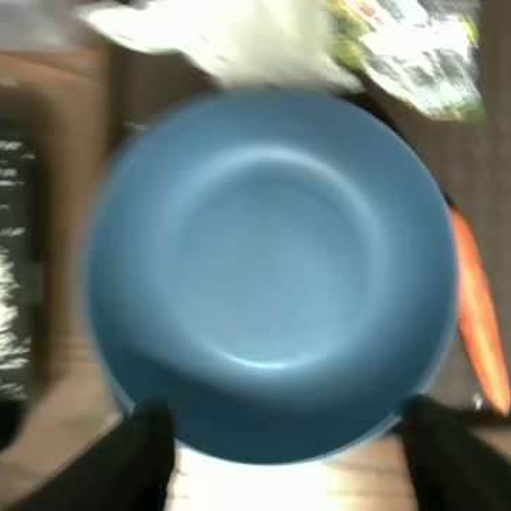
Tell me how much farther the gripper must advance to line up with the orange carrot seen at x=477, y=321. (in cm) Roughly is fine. roughly 17 cm
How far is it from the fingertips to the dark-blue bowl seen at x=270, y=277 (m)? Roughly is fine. roughly 0.19 m
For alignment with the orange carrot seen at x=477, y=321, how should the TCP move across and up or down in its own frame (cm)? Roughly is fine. right: 12 cm and down: 9 cm
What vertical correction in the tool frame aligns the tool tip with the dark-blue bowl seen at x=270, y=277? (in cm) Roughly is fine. down: 7 cm
